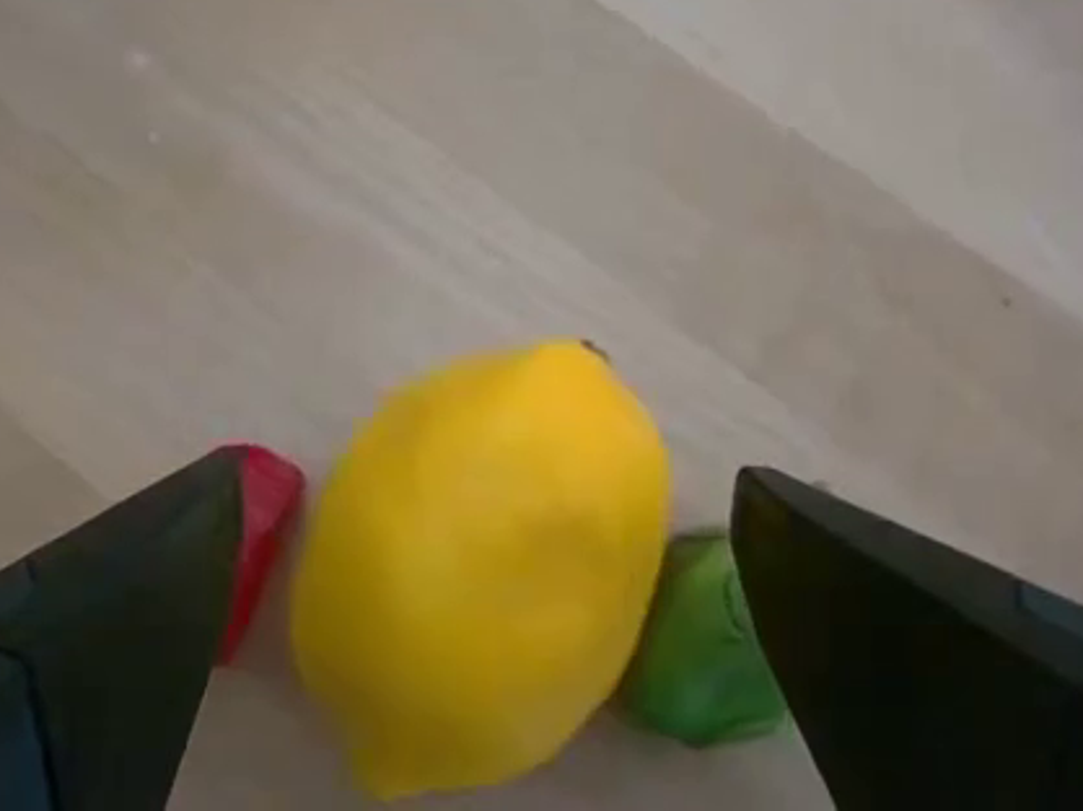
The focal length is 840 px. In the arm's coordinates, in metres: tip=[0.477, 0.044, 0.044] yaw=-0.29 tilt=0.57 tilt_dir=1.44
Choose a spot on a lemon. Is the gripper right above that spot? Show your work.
Lemon: pixel (480, 558)
Where the gripper would land: (500, 492)
Offset right in the image ~ -0.003 m
Offset up in the image ~ -0.009 m
Image right, in the arm's axes = (cos(yaw), sin(yaw)) = (cos(-0.29), sin(-0.29)) = (0.958, -0.286)
Image up, in the arm's axes = (-sin(yaw), cos(yaw)) = (0.286, 0.958)
Move = offset right * image right + offset up * image up = -0.003 * (0.958, -0.286) + (-0.009) * (0.286, 0.958) = (-0.005, -0.008) m
New position = tip + move = (0.477, 0.044) + (-0.005, -0.008) = (0.472, 0.036) m
Length of the move = sqrt((-0.005)**2 + (-0.008)**2) = 0.009 m
Lined up (within 0.02 m)? 0.009 < 0.02, so yes
